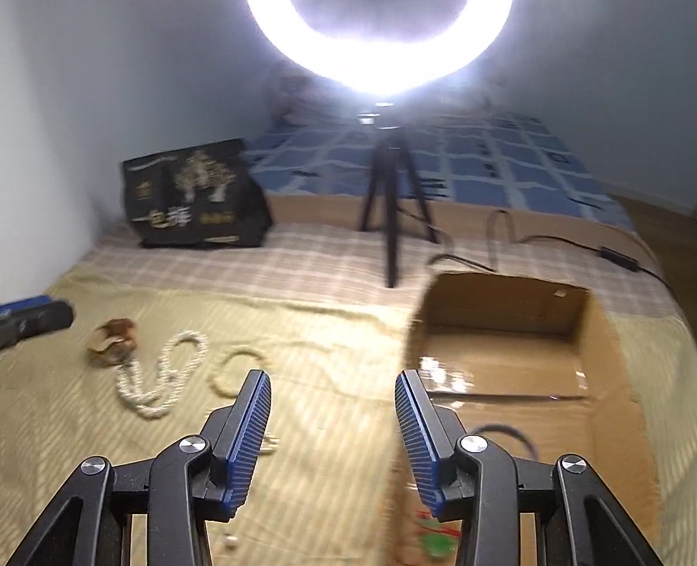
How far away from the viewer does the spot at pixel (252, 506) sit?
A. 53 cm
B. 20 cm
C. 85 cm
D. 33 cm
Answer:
B
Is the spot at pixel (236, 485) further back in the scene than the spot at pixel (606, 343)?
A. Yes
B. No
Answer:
B
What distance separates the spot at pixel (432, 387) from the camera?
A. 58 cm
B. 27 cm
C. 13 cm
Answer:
B
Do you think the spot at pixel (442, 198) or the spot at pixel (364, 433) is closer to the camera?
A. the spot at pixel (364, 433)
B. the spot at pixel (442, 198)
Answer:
A
